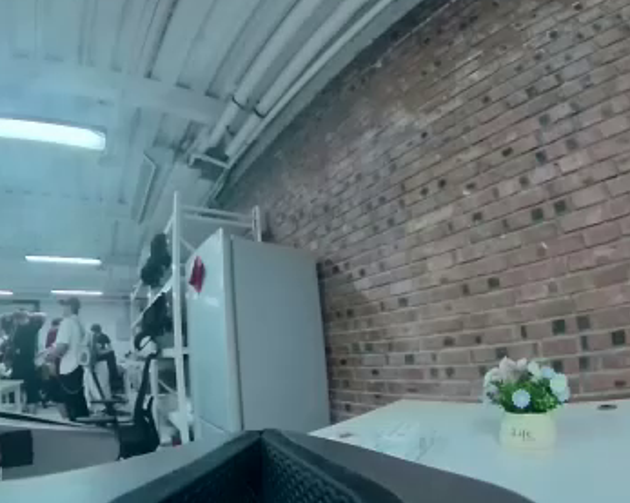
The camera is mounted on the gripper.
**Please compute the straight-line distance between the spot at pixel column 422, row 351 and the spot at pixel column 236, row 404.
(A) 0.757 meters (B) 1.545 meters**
(A) 0.757 meters

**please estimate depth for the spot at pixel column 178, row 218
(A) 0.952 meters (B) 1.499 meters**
(B) 1.499 meters

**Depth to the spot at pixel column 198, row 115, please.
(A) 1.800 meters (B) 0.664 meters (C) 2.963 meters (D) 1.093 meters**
(A) 1.800 meters

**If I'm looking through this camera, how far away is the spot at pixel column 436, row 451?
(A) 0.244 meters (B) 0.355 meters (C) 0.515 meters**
(C) 0.515 meters

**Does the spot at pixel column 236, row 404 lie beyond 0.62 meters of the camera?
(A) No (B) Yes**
(B) Yes

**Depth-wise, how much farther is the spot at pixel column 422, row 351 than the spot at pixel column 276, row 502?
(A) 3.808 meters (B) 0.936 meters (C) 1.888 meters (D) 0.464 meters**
(B) 0.936 meters

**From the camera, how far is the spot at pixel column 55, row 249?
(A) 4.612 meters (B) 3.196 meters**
(B) 3.196 meters

